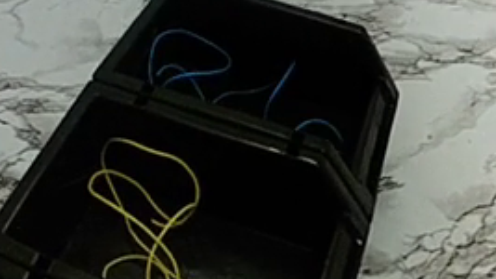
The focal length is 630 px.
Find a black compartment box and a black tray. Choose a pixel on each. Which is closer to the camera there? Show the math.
Black compartment box: at (339, 84), depth ~ 45.2 cm
Black tray: at (272, 242), depth ~ 38.0 cm
Comparison: 38.0 < 45.2
Answer: black tray
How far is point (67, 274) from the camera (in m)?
0.260
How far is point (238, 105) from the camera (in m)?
0.457
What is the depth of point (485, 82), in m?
0.533
